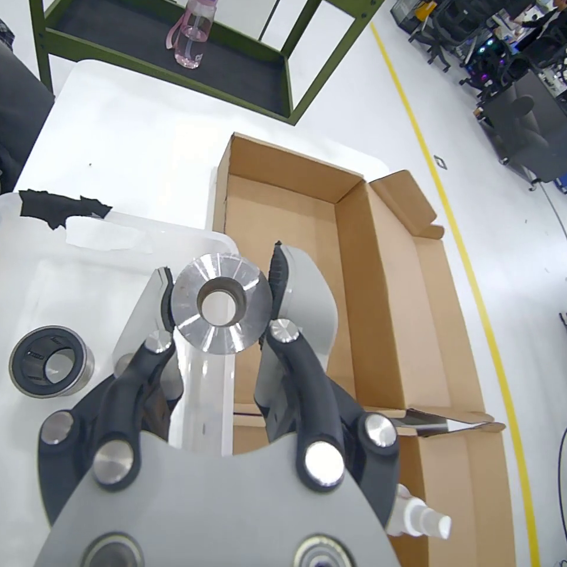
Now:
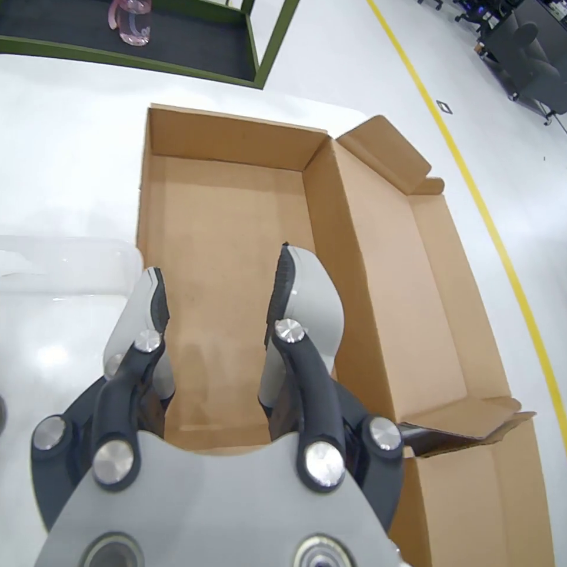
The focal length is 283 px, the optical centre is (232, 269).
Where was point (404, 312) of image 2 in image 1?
[411, 327]
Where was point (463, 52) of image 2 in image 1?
[463, 113]
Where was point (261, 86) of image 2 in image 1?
[294, 123]
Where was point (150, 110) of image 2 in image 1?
[234, 137]
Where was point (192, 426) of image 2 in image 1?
[241, 397]
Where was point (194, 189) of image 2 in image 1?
[251, 205]
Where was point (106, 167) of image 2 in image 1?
[182, 175]
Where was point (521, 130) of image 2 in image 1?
[507, 192]
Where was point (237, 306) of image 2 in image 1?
hidden
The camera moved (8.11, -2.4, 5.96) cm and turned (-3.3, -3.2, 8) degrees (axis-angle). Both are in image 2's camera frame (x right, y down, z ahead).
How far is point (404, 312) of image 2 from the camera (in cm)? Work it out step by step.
In image 1: (411, 327)
Lens distortion: too large to triangulate
Depth ~ 28.9 cm
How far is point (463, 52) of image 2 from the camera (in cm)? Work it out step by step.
In image 1: (463, 113)
Lens distortion: too large to triangulate
Depth ~ 247.8 cm
